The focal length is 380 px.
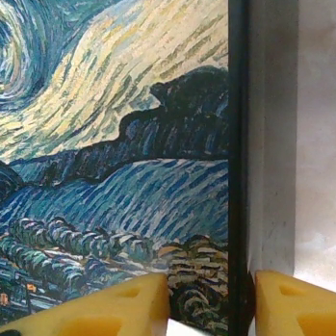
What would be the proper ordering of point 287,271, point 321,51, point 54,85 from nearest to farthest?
point 54,85, point 321,51, point 287,271

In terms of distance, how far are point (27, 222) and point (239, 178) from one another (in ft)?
0.22

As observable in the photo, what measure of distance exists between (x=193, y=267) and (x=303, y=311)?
2.9cm

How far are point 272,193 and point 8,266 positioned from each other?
0.348 feet

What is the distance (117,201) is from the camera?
9.8 centimetres

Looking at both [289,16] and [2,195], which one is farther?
[289,16]

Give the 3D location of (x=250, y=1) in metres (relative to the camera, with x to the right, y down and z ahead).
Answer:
(0.018, -0.036, 0.078)

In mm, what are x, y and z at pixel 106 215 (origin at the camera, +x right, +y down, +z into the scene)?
(-16, 12, 101)

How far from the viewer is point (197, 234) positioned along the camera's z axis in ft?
0.29

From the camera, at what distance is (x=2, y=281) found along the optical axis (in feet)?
0.41

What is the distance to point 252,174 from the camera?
0.283 feet

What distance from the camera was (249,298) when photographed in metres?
0.09

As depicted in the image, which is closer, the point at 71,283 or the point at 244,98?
the point at 244,98

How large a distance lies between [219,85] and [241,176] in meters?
0.02

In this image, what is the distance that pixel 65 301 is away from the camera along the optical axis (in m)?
0.11

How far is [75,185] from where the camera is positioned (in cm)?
10.4

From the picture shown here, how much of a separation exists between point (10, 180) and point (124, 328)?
0.07m

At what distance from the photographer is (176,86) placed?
86 mm

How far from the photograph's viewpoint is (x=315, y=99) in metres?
0.15

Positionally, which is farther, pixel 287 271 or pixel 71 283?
pixel 287 271

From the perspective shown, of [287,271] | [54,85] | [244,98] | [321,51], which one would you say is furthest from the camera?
[287,271]

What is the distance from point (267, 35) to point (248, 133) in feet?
0.30

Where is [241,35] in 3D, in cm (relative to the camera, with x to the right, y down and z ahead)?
(1.6, -2.8, 7.8)
